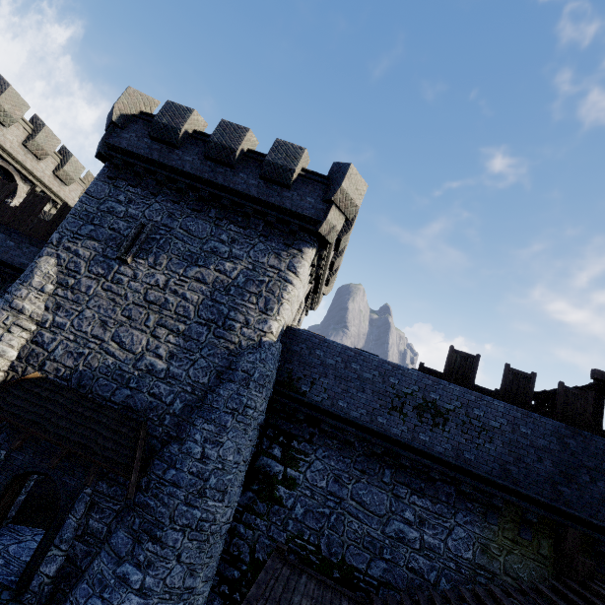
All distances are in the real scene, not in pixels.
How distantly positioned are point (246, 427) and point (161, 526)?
3452mm

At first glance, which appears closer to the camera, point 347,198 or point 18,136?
point 347,198

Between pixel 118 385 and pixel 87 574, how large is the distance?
519 centimetres

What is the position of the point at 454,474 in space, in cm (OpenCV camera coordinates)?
(510, 575, 1057)

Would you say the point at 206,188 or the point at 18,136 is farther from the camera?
the point at 18,136

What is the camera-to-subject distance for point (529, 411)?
11672 millimetres

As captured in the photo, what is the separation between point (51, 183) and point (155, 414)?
66.9 feet

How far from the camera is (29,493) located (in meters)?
13.3

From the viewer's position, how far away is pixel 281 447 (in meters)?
12.0

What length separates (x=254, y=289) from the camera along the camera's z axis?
12.0 m

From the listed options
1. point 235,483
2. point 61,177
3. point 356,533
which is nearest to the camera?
point 235,483

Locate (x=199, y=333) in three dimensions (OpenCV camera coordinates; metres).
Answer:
(-3.73, 1.12, 11.44)

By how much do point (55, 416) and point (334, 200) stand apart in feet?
39.4

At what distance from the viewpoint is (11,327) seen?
11.1 meters

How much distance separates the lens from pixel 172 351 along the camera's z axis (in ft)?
36.8

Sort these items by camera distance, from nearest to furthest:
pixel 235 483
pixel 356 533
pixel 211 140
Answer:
pixel 235 483 < pixel 356 533 < pixel 211 140

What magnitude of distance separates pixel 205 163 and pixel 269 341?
7903 millimetres

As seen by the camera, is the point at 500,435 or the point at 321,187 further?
the point at 321,187

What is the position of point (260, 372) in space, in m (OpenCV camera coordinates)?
(-1.45, 2.43, 10.90)

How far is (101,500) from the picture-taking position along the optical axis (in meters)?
9.80

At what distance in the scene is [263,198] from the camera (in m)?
12.6

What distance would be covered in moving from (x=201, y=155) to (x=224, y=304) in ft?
21.5

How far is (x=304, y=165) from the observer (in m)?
13.5
